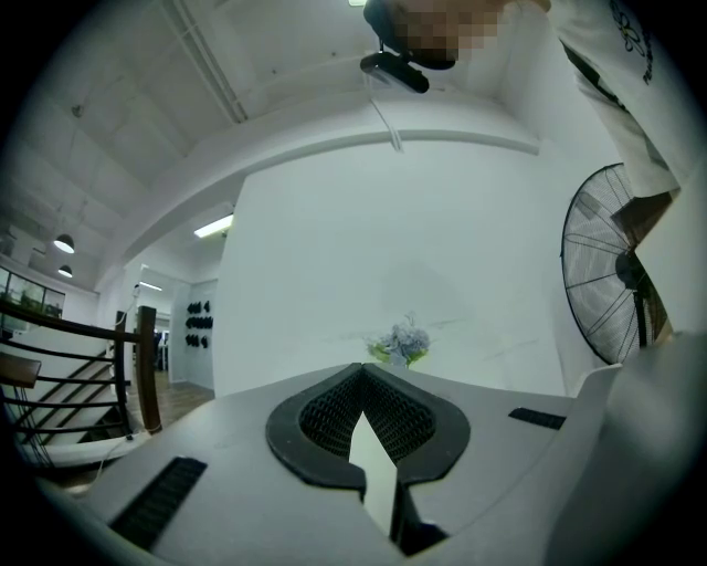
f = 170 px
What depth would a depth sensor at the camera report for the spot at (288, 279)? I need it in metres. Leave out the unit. 0.636
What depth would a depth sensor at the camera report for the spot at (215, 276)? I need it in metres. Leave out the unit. 2.542
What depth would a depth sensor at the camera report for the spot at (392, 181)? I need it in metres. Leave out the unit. 0.716
